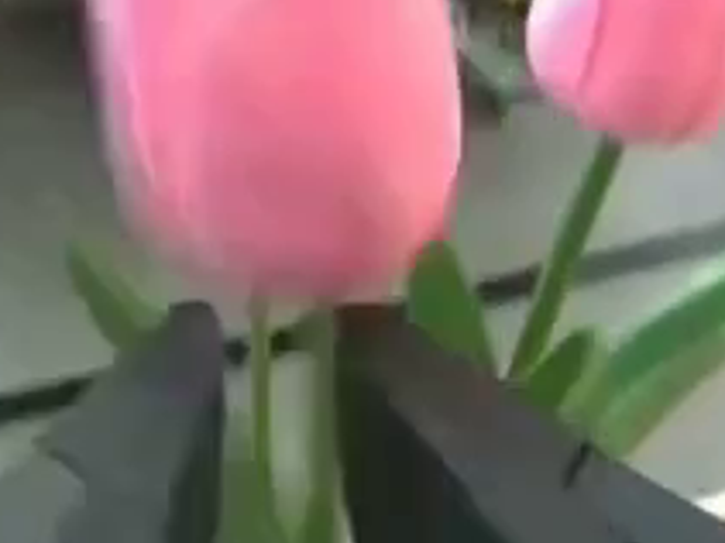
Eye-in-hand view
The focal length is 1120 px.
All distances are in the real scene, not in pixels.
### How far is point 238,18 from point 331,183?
That's roughly 0.6 in.

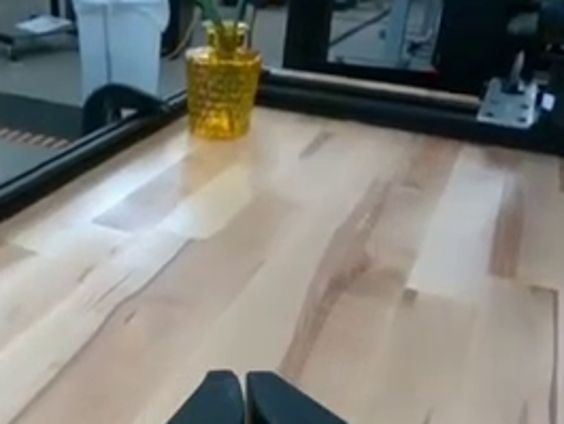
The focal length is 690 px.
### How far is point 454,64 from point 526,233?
That's roughly 23.4 in.

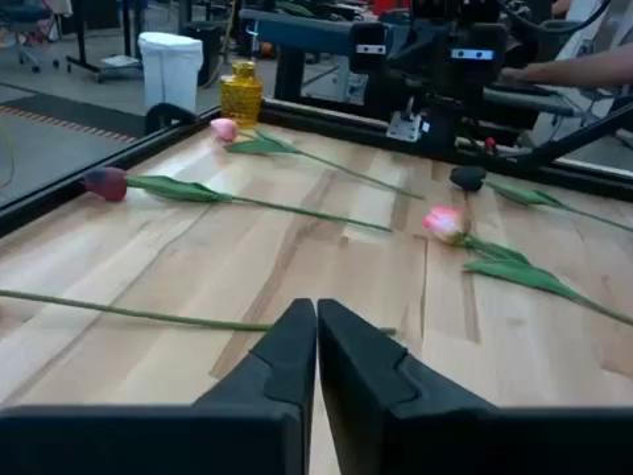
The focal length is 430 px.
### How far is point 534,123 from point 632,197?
That's roughly 14.3 in.

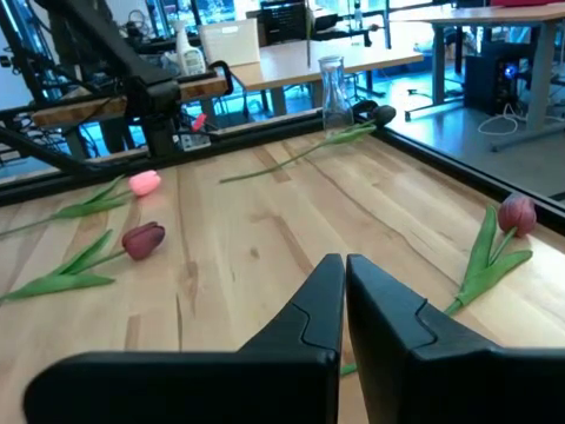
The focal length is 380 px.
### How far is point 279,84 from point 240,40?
That's roughly 28.2 in.

